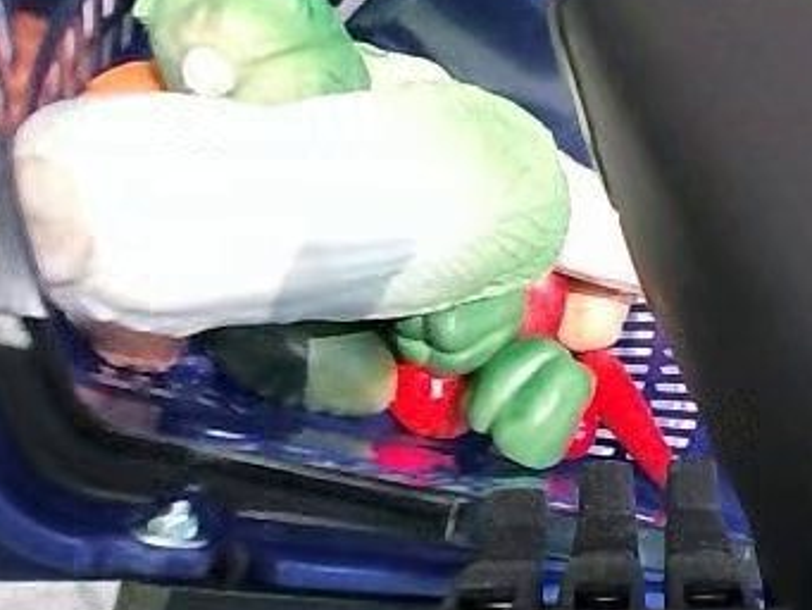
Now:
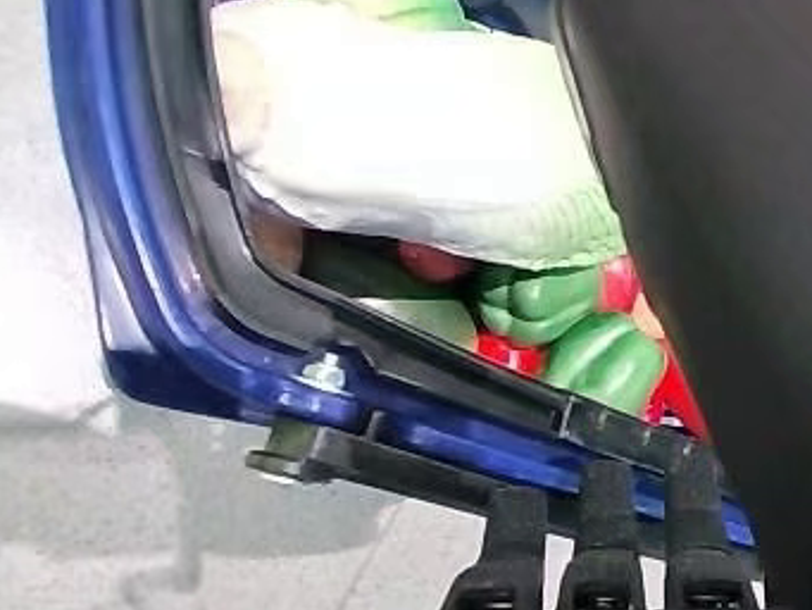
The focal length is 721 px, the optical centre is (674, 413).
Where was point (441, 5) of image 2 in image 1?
[323, 38]
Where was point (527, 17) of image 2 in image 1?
[427, 36]
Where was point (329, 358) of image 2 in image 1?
[177, 507]
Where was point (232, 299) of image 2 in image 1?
[65, 465]
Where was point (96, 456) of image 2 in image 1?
out of view
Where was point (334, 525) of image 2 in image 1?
hidden
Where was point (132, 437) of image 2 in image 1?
hidden
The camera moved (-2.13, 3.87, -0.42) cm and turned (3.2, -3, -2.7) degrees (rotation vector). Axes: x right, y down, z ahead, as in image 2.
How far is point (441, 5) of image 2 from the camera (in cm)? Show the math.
In image 1: (323, 38)
Lens distortion: small
Corrected for the turn = (323, 38) rotated by (-3.2, 3, 2.7) degrees = (393, 81)
Shift in y = 81 − 5 = 76 px
Pixels from centre = 81 − 413 = -332 px
Depth = (focal length × move down − pixels from centre × move ahead) ÷ shift = (721 × 3.87 − (-332) × (-0.42)) ÷ 76 = (2790.27 − 139.44) ÷ 76 = 2650.83 ÷ 76 = 34.9 cm
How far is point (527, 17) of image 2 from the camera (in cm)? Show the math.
In image 1: (427, 36)
Lens distortion: small
Corrected for the turn = (427, 36) rotated by (-3.2, 3, 2.7) degrees = (491, 81)
Shift in y = 81 − 17 = 64 px
Pixels from centre = 81 − 413 = -332 px
Depth = (focal length × move down − pixels from centre × move ahead) ÷ shift = (721 × 3.87 − (-332) × (-0.42)) ÷ 64 = (2790.27 − 139.44) ÷ 64 = 2650.83 ÷ 64 = 41.4 cm
